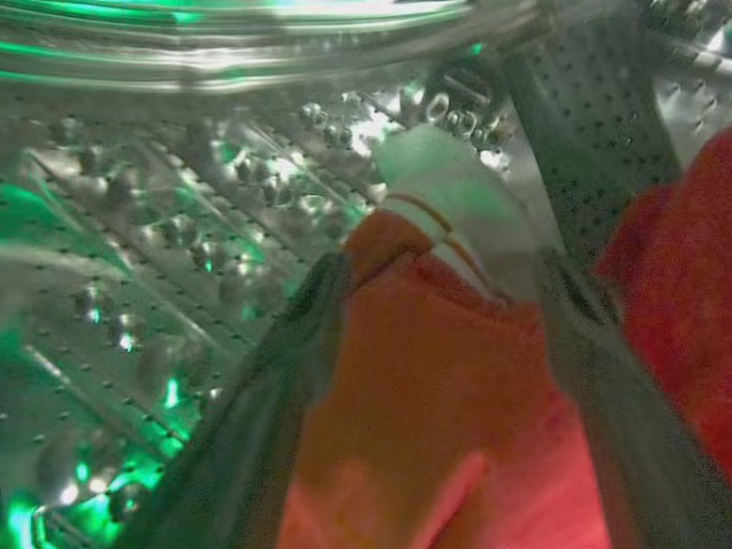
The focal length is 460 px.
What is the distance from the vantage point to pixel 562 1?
247 millimetres

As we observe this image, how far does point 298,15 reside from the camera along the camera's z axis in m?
0.272

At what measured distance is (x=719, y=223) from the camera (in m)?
0.116

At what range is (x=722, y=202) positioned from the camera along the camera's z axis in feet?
0.388

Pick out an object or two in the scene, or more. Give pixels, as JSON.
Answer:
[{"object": "red garment", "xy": [406, 400]}]

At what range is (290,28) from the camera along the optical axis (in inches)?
10.75

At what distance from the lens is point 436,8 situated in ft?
0.889

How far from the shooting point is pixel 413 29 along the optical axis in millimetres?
274
